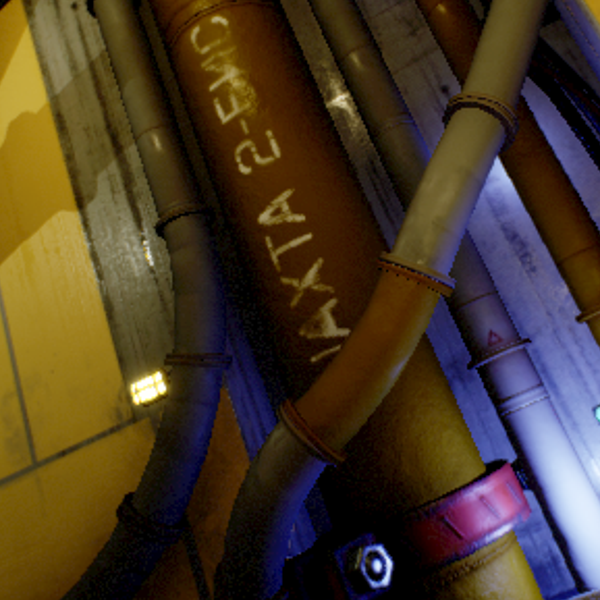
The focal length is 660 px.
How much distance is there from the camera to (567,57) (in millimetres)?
3440

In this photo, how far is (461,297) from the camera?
3154mm

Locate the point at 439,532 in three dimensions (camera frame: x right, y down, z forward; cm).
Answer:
(55, 89, 275)

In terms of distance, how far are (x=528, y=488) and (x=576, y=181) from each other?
156cm

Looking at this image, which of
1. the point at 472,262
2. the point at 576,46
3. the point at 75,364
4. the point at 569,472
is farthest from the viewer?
the point at 75,364

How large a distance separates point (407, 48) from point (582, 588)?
9.44 feet

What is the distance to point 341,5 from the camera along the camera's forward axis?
352 centimetres

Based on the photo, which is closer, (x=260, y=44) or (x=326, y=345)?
(x=326, y=345)

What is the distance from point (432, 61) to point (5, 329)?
117 inches

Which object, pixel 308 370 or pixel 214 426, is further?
pixel 214 426

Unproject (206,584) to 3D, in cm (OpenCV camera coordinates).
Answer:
(-43, 133, 346)

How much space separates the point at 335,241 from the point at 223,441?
116 centimetres

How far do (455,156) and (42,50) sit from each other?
301cm

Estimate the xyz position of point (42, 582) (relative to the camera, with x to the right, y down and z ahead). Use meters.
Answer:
(-1.32, 1.42, 3.80)

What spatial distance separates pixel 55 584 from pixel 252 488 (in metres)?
1.69

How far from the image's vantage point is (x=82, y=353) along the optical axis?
386 cm

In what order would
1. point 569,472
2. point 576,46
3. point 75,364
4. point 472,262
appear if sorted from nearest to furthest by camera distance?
point 569,472 < point 472,262 < point 576,46 < point 75,364

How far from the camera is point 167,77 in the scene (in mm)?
4398

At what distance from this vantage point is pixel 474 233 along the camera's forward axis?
3.56 metres

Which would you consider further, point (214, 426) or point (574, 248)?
point (214, 426)

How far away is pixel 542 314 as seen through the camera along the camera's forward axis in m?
3.40

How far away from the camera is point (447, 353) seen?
3565 mm

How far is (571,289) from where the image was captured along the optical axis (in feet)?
9.96
